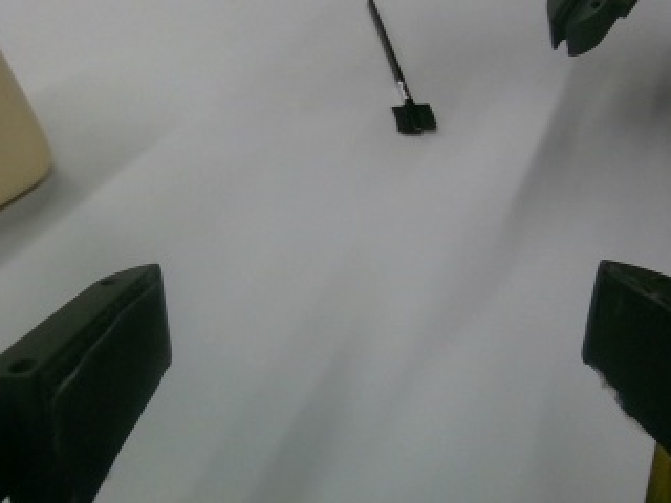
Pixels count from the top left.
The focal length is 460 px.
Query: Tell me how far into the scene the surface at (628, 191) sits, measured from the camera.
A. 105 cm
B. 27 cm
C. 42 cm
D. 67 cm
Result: B. 27 cm
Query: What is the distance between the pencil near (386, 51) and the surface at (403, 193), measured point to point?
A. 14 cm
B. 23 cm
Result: A. 14 cm
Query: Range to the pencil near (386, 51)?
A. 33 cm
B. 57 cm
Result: A. 33 cm
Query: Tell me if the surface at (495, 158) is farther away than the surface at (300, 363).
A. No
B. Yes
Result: B. Yes
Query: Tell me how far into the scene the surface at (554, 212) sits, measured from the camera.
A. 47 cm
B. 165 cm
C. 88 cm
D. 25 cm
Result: D. 25 cm
